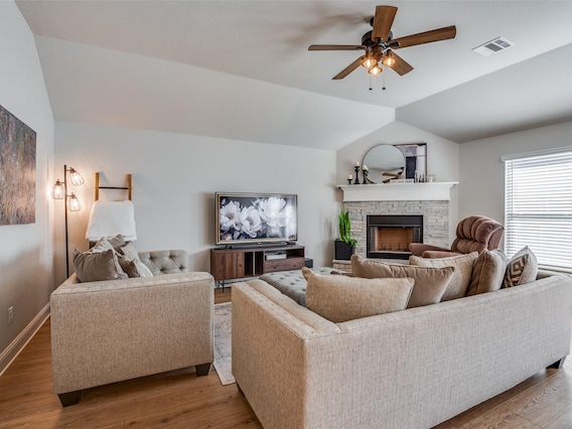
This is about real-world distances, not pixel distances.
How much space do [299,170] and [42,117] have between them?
3559mm

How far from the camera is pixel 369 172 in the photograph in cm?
548

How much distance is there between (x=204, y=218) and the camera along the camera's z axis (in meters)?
4.58

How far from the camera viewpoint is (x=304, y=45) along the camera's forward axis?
2.93 metres

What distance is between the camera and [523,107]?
380 centimetres

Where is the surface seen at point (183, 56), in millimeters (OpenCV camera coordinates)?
(-1075, -1659, 3140)

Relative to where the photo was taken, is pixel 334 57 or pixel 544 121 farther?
pixel 544 121

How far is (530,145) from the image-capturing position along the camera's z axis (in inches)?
167

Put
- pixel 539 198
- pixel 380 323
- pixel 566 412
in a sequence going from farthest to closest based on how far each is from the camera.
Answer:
pixel 539 198
pixel 566 412
pixel 380 323

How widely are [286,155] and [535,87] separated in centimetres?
343

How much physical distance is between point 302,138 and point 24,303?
4.10m

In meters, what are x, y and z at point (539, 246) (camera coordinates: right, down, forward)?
(3.60, 0.45, 4.17)

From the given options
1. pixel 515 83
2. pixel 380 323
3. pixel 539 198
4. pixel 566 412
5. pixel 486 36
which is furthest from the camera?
pixel 539 198

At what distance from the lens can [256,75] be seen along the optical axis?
3548 millimetres

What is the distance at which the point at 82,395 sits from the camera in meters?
1.90

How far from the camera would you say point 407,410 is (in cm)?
137

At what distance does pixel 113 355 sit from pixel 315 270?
163 cm

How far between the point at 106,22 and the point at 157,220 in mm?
2437

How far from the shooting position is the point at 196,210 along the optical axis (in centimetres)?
453

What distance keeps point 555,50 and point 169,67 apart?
4.00m

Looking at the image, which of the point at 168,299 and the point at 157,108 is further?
the point at 157,108

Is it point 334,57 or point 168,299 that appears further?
point 334,57

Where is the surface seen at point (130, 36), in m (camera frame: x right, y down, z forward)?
(-1.45, -1.65, 2.78)
